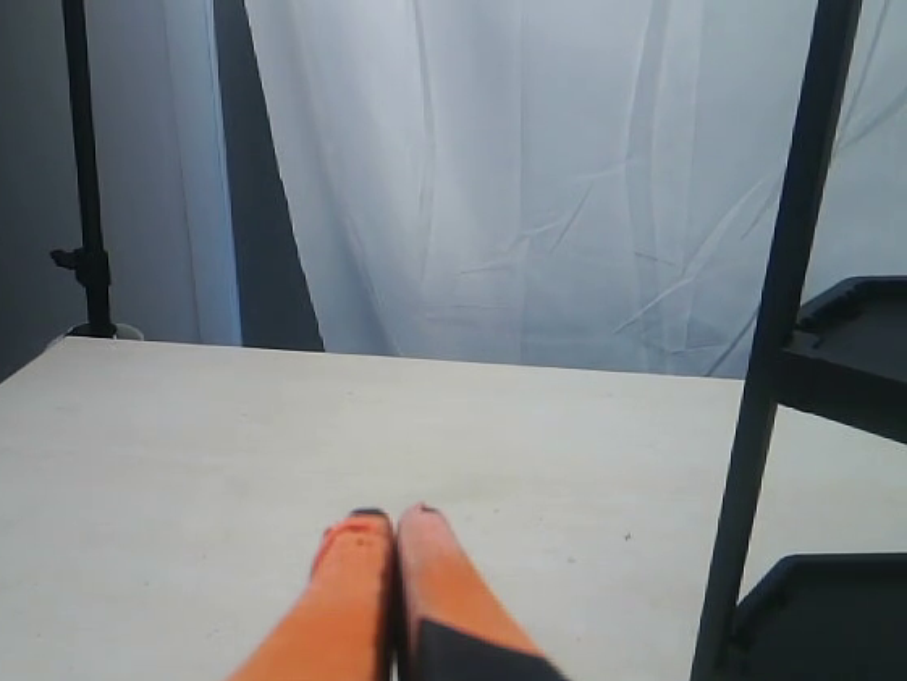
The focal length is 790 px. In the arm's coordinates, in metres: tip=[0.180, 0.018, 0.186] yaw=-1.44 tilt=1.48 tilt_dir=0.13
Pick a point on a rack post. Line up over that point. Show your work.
Rack post: at (778, 324)
Spot straight below the gripper: below the picture
Offset right in the picture ≈ 0.149 m
Offset up in the picture ≈ 0.187 m
Picture right, in the arm's axes = (cos(yaw), sin(yaw)) = (cos(-1.44), sin(-1.44)) = (0.130, -0.991)
Picture up, in the arm's axes = (-sin(yaw), cos(yaw)) = (0.991, 0.130)
Move = offset right · picture right + offset up · picture up = 0.149 · (0.130, -0.991) + 0.187 · (0.991, 0.130) = (0.205, -0.123) m
New position = tip + move = (0.180, 0.018) + (0.205, -0.123) = (0.385, -0.105) m
Length of the move = √(0.205² + (-0.123)²) = 0.239 m
Already lined up (within 0.02 m)? 0.239 ≥ 0.02, so no
